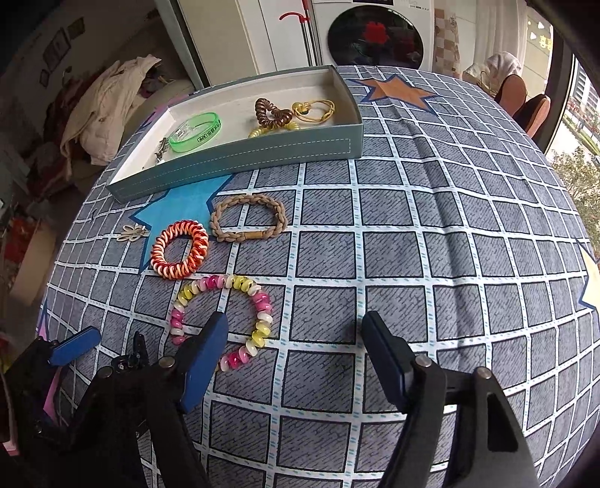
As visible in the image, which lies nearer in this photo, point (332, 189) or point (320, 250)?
point (320, 250)

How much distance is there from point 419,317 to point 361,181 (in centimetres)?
11.2

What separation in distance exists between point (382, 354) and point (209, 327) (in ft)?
0.256

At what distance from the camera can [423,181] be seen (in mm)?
163

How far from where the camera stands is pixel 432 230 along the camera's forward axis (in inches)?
5.56

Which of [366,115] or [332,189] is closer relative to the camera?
[332,189]

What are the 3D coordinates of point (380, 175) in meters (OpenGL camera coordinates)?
(0.072, 0.067, -0.173)

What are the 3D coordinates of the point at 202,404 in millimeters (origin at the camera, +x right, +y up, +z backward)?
(-55, -90, -111)

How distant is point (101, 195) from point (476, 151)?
0.531 meters

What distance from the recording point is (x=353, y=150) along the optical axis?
178 millimetres

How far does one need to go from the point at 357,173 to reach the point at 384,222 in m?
0.053

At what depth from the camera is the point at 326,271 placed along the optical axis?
0.466 feet

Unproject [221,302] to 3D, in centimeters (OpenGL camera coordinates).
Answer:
(-4.7, -3.0, -14.3)

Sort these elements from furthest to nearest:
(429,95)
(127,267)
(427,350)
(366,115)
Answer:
1. (429,95)
2. (366,115)
3. (127,267)
4. (427,350)

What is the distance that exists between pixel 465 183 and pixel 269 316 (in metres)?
0.194

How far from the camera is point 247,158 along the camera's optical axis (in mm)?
188

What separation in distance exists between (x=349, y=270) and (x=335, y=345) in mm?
47

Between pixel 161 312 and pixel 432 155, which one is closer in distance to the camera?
pixel 161 312

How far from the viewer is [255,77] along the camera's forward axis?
0.278 metres

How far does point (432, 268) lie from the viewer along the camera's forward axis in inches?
5.05

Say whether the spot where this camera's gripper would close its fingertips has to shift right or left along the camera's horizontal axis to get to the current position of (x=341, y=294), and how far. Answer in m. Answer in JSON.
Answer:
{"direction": "right", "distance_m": 0.027}

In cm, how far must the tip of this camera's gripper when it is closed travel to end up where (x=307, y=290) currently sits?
2.0

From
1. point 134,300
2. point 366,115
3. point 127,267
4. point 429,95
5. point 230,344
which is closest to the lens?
point 230,344

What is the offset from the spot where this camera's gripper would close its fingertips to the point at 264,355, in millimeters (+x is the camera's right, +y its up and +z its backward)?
(-18, -20, 6)

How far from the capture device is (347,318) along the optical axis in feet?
0.411

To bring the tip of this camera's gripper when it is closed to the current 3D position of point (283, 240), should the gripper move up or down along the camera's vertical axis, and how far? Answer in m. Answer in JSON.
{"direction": "up", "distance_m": 0.048}

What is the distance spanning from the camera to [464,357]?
0.320 feet
